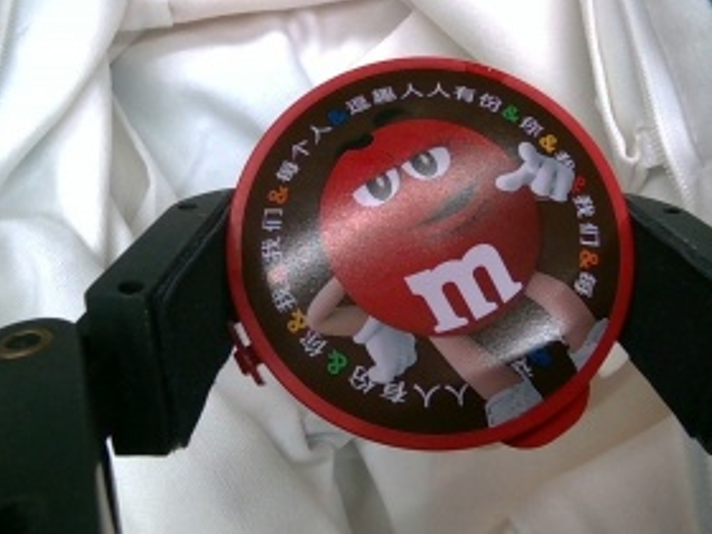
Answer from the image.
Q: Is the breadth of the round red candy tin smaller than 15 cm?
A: Yes
